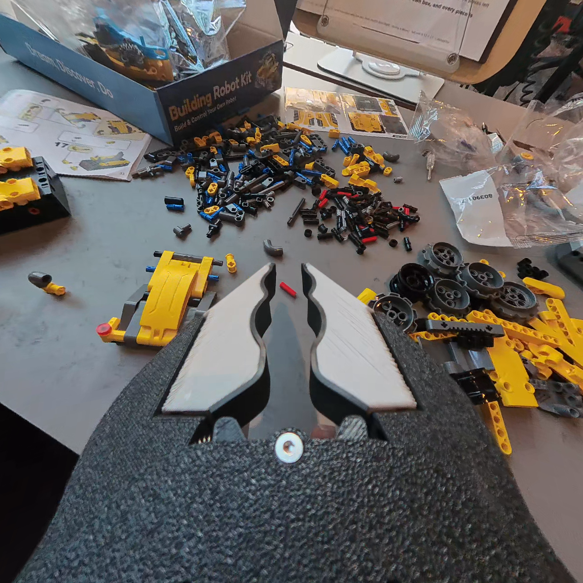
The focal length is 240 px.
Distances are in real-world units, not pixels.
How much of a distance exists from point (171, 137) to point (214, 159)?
5.3 centimetres

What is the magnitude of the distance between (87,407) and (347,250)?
0.760 feet

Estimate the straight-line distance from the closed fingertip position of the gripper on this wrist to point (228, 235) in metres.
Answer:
0.109

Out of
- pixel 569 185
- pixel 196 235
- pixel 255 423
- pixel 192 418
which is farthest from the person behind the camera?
pixel 569 185

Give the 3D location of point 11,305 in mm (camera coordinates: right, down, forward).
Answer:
(-205, 10, 179)

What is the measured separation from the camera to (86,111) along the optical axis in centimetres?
29.9

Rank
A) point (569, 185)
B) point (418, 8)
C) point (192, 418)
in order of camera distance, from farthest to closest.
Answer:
point (418, 8)
point (569, 185)
point (192, 418)

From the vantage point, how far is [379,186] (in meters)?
0.299

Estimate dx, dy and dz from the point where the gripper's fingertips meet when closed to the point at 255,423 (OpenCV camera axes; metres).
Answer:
(-0.023, 0.099, 0.005)

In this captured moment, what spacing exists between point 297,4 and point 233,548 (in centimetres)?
57.0

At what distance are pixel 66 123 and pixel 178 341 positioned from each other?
36.6cm

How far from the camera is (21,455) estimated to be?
216 mm

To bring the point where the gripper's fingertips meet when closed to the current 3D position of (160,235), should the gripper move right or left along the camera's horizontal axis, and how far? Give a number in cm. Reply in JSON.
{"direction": "left", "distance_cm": 12.0}

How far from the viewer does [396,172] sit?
31.8cm

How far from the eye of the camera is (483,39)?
1.091ft

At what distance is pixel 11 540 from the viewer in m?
0.180

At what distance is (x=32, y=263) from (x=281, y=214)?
8.50 inches

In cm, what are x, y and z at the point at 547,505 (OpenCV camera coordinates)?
(15.9, 13.3, 15.2)

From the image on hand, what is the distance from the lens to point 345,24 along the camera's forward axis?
1.160ft

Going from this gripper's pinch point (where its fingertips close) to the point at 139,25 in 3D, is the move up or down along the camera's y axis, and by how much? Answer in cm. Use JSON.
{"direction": "up", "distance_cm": 32.5}

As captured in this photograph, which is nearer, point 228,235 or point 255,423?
point 255,423

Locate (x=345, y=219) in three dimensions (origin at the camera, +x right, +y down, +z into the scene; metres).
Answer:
(0.056, -0.075, 0.256)

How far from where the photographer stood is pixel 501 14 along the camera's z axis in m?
0.322

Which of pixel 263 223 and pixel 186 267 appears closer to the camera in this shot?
pixel 186 267

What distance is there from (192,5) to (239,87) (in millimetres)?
160

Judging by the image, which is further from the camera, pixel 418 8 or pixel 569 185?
pixel 418 8

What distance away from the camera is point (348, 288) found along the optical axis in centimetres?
21.9
